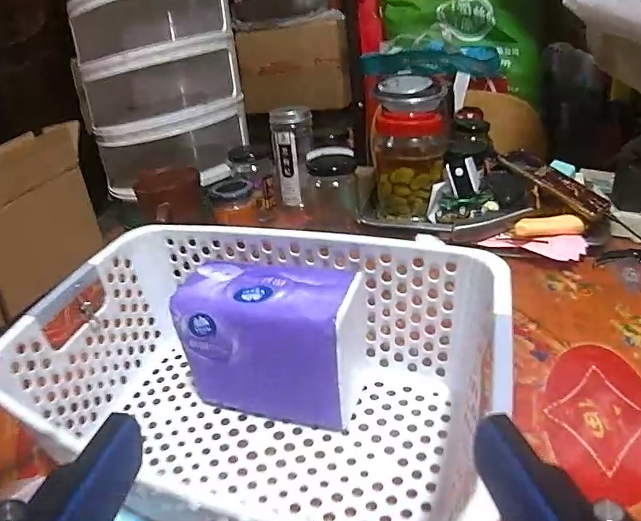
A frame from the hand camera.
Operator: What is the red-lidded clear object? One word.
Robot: Jar
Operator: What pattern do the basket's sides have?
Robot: They are covered in rows of small round holes.
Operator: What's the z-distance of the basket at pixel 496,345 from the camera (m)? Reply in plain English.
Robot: 0.207 metres, roughly.
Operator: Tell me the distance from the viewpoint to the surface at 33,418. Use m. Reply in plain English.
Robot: The surface at 33,418 sits about 0.187 metres away.
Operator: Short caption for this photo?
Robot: Purple tissue pack in a basket
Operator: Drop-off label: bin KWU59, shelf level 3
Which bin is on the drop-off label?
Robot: The label gives bin KWU59.
